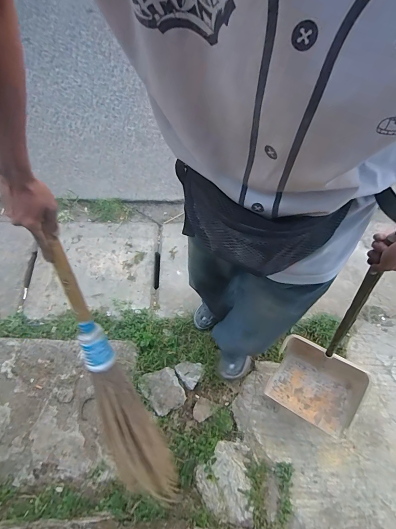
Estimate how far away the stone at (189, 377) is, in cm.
117.2
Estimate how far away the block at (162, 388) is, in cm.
113.4
